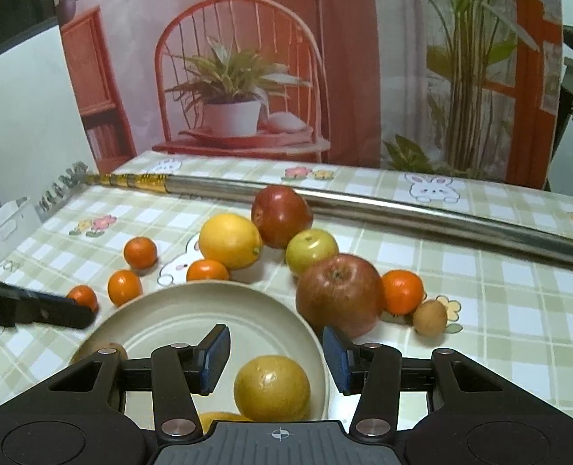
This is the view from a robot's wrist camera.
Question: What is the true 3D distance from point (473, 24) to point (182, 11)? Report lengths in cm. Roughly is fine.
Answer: 60 centimeters

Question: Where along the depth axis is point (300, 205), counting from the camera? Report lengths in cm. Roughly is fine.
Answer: 32 centimeters

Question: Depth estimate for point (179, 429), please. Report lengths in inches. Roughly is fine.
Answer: 2 inches

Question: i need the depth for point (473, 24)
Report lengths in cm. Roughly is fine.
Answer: 45 centimeters

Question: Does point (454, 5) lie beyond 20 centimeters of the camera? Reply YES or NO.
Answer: YES

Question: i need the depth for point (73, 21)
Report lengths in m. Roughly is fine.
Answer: 0.64 meters

